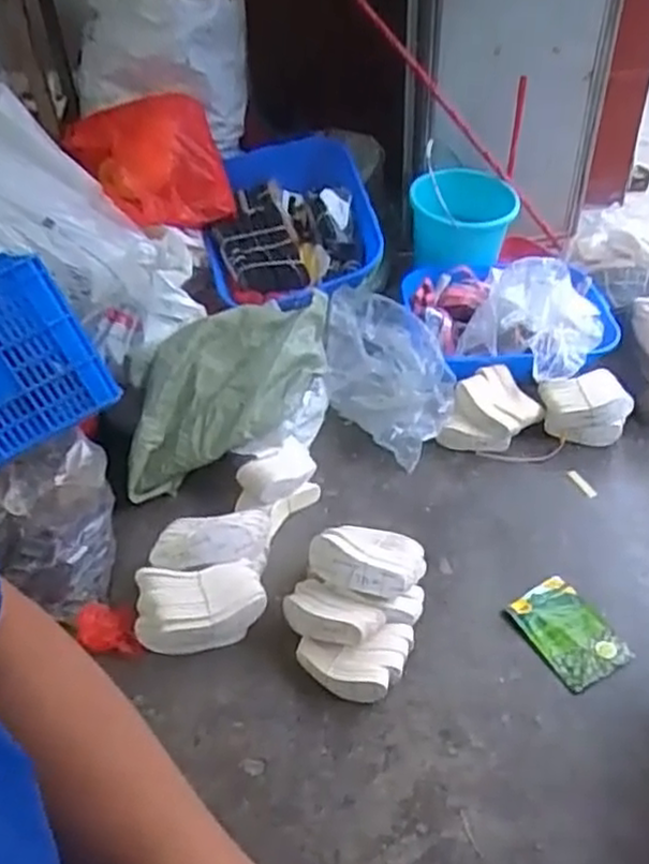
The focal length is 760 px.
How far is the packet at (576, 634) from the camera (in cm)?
166.3
